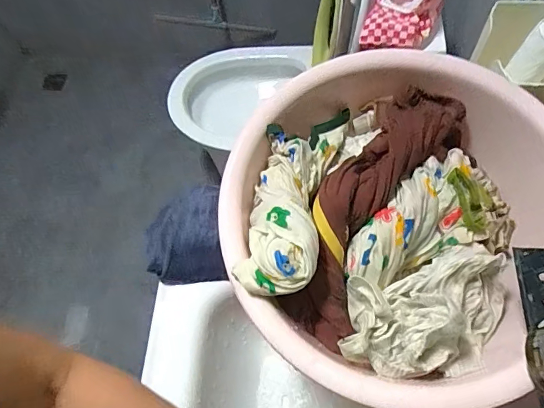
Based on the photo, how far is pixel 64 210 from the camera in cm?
154.5

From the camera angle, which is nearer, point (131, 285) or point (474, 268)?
point (474, 268)

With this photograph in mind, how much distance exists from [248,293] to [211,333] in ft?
0.565

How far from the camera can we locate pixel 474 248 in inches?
17.03

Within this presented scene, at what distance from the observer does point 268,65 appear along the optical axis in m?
1.252

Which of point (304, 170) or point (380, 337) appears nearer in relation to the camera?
point (380, 337)

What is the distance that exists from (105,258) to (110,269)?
0.046 meters

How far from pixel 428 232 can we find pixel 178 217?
0.324m

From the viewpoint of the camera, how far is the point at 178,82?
4.107 feet

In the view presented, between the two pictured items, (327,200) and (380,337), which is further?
(327,200)

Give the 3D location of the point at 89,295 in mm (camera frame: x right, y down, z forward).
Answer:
(-607, 306, 1427)

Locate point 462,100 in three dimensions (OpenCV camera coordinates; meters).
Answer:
(0.230, -0.126, 0.487)

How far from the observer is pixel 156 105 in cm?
163.1

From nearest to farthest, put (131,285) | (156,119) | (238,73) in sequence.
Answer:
(238,73)
(131,285)
(156,119)

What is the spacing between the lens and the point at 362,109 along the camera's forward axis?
0.521 m

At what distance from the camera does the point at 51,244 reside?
1486 millimetres

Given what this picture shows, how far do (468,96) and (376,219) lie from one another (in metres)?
0.200

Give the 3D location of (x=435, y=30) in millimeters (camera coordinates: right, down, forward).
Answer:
(307, -325, 756)

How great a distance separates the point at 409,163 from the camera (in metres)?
0.453

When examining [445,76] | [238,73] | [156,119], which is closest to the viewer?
[445,76]

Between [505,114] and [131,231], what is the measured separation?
128.3 cm

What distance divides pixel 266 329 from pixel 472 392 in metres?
0.189

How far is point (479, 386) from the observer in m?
0.351
